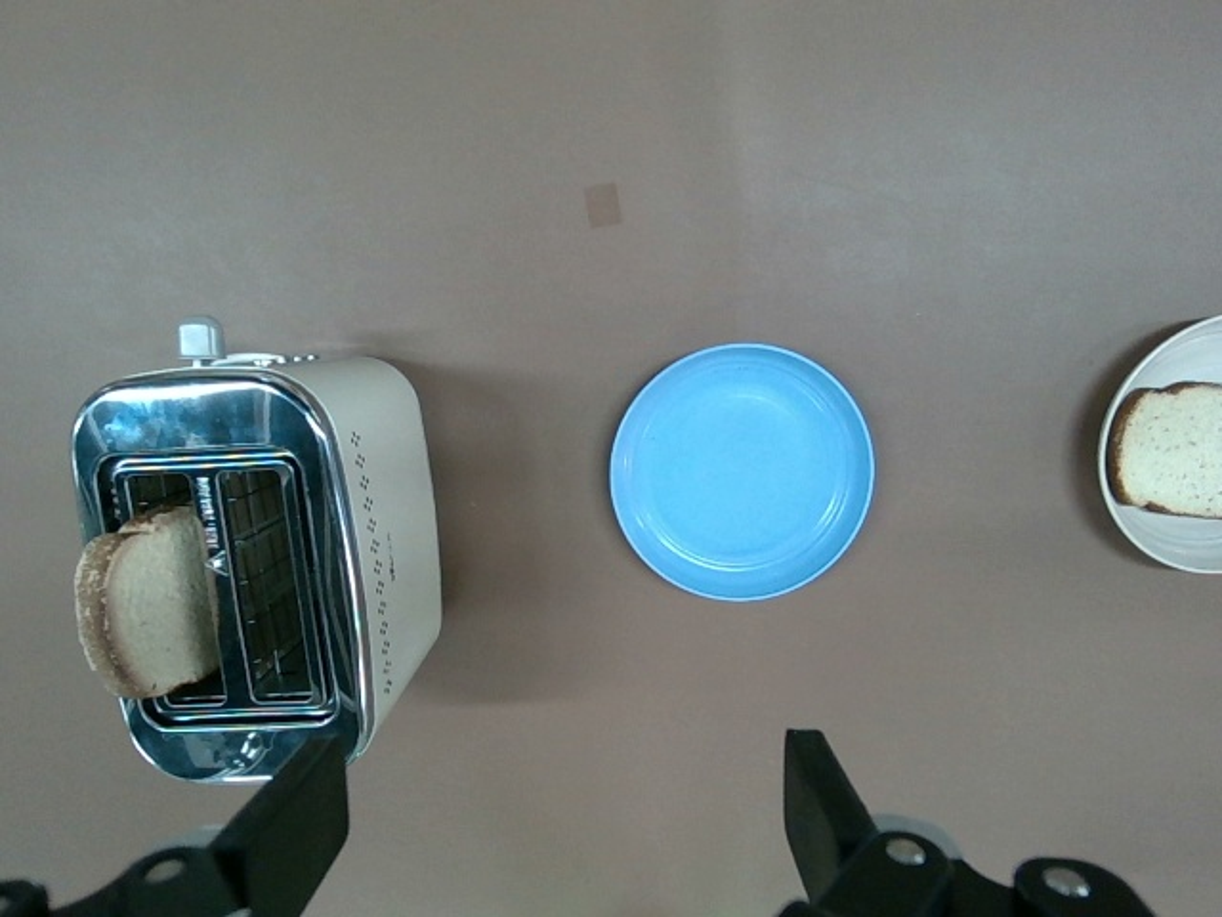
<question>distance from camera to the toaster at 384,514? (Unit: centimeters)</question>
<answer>Roughly 46.8 centimeters</answer>
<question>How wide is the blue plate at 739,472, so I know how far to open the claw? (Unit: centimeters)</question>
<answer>Roughly 20.1 centimeters</answer>
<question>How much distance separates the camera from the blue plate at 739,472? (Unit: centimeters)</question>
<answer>Roughly 57.4 centimeters</answer>
